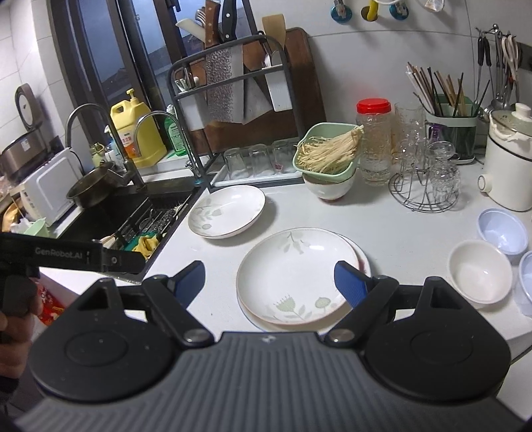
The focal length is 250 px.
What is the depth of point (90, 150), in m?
1.02
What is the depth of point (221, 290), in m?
0.41
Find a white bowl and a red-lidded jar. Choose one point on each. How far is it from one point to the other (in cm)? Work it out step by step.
White bowl: at (328, 191), depth ≈ 49.3 cm
Red-lidded jar: at (374, 113), depth ≈ 53.6 cm
Offset in the image plane ≈ 24.0 cm
Depth offset = 53.6 − 49.3 = 4.3 cm
Total distance = √(offset in the image plane² + depth offset²) = √(24.0² + 4.3²) = 24.4 cm
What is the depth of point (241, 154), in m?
0.69
